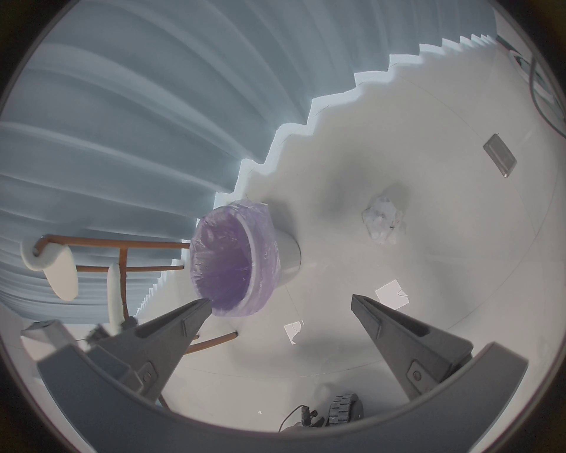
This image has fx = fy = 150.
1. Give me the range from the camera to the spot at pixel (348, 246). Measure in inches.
15.5 in
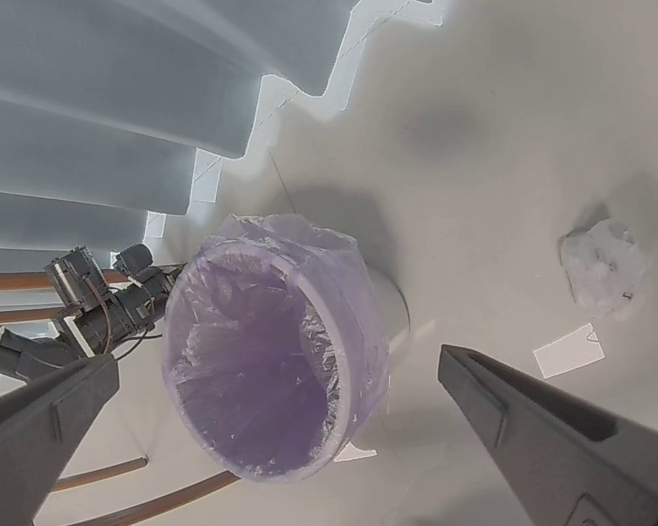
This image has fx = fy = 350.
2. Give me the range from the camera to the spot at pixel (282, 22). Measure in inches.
14.2 in
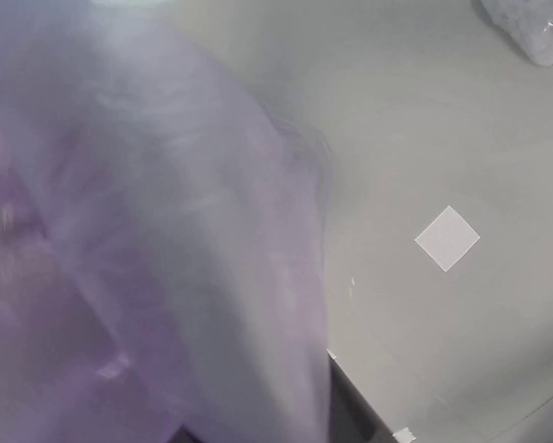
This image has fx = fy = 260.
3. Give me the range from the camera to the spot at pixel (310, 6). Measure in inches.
8.8 in
